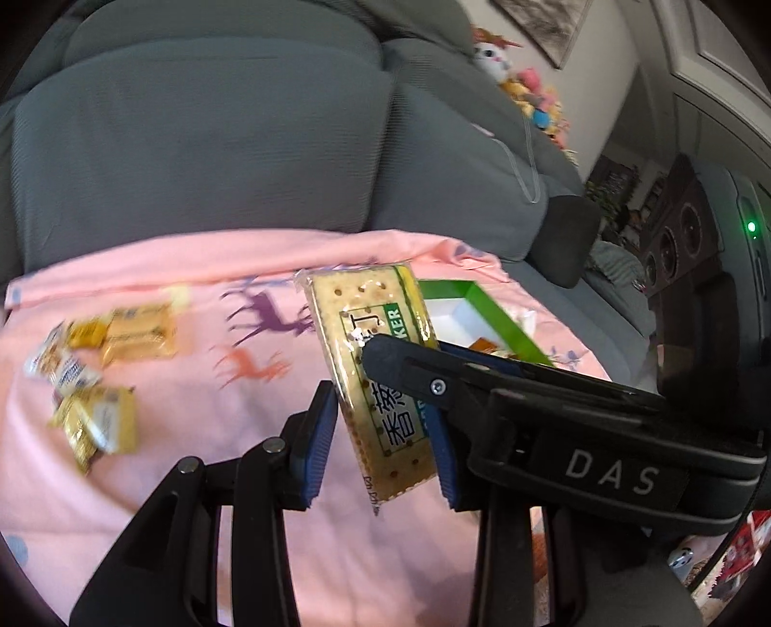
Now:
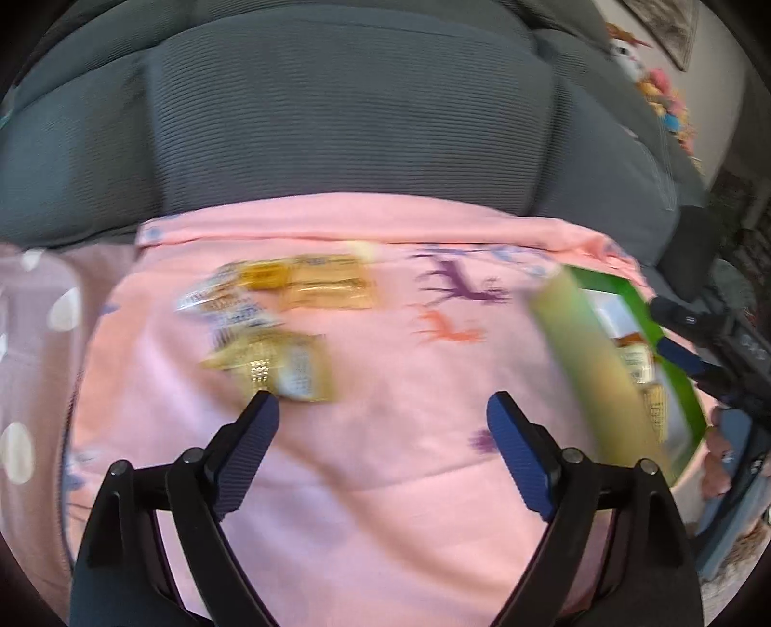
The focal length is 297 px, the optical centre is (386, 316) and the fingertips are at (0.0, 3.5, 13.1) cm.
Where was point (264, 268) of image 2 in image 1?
[87, 326]
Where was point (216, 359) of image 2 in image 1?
[56, 419]
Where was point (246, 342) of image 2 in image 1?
[69, 401]
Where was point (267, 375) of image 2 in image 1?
[85, 431]
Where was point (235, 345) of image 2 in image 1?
[64, 405]
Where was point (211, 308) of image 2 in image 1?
[47, 371]
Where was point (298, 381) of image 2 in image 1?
[103, 436]
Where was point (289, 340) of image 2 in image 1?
[101, 396]
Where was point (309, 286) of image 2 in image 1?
[121, 340]
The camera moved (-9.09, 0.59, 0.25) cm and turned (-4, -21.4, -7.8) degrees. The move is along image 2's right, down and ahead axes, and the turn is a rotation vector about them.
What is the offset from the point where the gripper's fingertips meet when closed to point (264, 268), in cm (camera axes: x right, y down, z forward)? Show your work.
Match in image 1: (87, 326)
Lens distortion: too large to triangulate
Estimated depth ≈ 28.0 cm
Right of the camera ≈ -12.3 cm
Down from the camera ≈ -4.8 cm
Offset = (right, down, depth) − fingertips = (-12.3, -4.8, 28.0) − (0.0, 3.5, 13.1) = (-12.3, -8.3, 14.9) cm
Would the fingertips close on that exact spot? no
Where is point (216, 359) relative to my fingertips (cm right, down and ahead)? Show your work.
Match in image 1: (56, 419)
Lens distortion: too large to triangulate
Estimated depth ≈ 21.9 cm
Right of the camera ≈ -14.3 cm
Down from the camera ≈ 3.6 cm
Offset = (right, down, depth) − fingertips = (-14.3, 3.6, 21.9) − (0.0, 3.5, 13.1) = (-14.3, 0.1, 8.8) cm
Would the fingertips close on that exact spot? no
